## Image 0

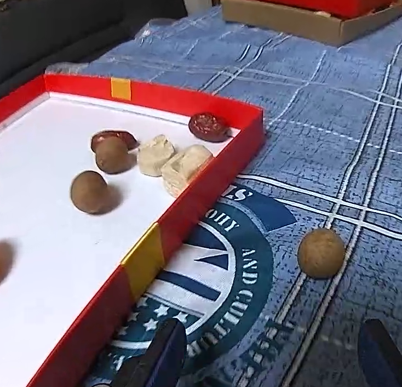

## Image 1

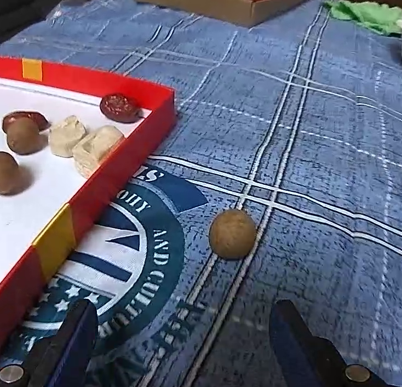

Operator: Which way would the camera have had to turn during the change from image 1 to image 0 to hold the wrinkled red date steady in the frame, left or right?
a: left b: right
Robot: b
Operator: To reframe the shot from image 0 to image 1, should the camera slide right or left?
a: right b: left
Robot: a
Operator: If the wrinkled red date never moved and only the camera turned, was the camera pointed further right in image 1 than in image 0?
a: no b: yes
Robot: b
